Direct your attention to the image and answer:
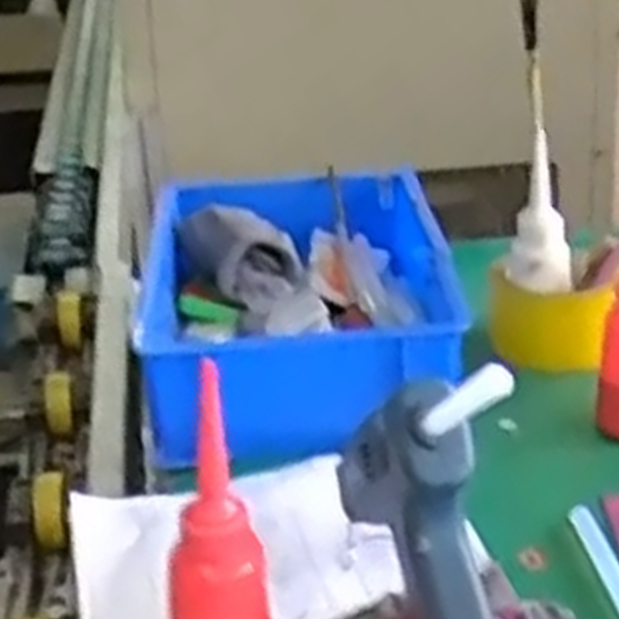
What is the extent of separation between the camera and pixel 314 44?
1.855m

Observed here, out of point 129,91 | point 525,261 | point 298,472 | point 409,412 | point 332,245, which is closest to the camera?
point 409,412

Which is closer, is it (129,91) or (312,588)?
(312,588)

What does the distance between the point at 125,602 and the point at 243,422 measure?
152 millimetres

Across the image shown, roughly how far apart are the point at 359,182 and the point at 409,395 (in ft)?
1.693

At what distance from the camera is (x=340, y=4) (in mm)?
1837

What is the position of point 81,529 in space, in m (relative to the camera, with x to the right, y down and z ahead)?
(-0.126, 0.122, 0.764)

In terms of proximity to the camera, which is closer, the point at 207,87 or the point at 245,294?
the point at 245,294

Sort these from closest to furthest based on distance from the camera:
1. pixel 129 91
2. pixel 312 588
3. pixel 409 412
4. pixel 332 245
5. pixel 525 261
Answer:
1. pixel 409 412
2. pixel 312 588
3. pixel 525 261
4. pixel 332 245
5. pixel 129 91

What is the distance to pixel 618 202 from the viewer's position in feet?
6.616

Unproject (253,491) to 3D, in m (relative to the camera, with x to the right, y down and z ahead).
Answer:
(-0.032, 0.108, 0.800)

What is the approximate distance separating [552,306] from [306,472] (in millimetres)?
207

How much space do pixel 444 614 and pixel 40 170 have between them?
3.453ft

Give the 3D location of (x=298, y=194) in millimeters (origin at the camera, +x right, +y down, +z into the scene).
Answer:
(-9, -94, 1057)

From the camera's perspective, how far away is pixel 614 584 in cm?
67.8

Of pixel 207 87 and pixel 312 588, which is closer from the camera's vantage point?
pixel 312 588

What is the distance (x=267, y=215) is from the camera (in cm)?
106.5

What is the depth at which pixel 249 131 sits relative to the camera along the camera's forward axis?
1.875 metres

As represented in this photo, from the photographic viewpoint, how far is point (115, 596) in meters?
0.704

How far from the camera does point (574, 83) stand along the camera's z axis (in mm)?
1922

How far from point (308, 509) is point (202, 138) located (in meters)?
1.160

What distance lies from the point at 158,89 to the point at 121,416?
102.6cm

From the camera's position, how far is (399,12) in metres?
1.843
